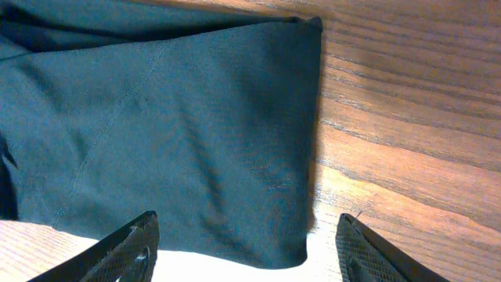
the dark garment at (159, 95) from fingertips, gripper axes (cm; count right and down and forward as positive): (-6, -3, 10)
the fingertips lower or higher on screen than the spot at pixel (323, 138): lower
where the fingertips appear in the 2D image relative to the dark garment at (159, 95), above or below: below
